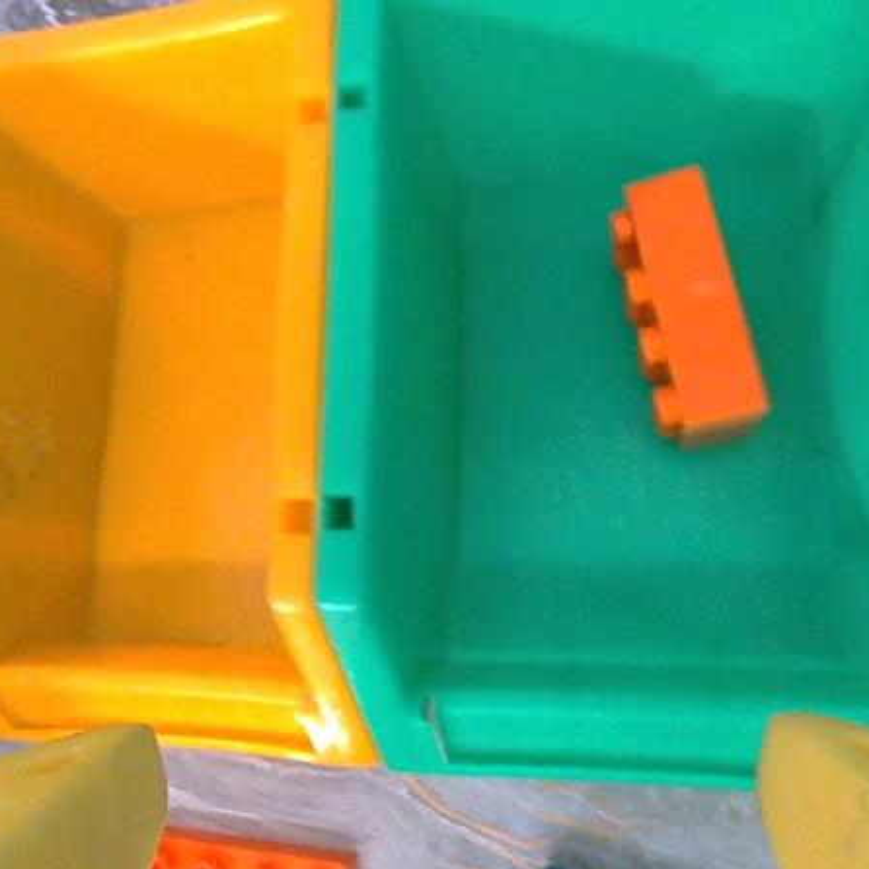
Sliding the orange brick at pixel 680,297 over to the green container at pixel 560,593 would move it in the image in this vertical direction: down.
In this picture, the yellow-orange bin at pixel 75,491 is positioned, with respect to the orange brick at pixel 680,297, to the left.
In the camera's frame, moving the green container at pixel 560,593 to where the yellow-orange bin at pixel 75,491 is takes 5.6in to the left, 1.1in up and 0.8in forward.
